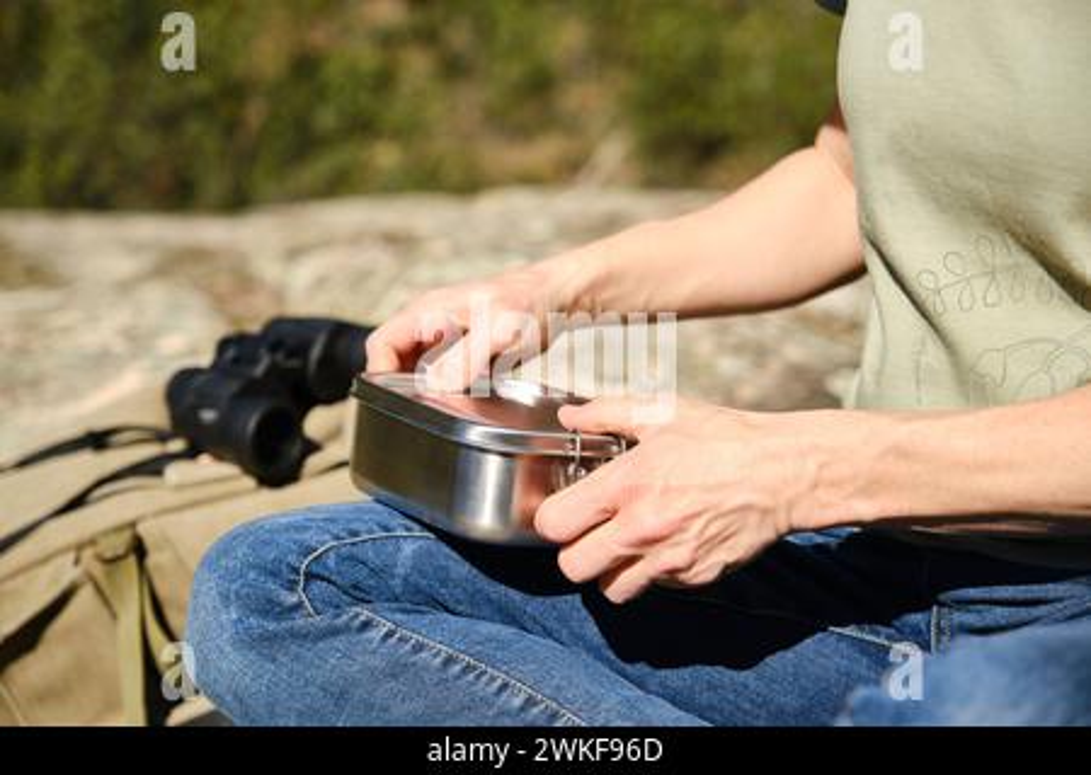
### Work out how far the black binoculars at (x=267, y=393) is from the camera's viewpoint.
143.8cm

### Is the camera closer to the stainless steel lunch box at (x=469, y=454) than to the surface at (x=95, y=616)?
yep

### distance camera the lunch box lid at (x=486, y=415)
107.0cm

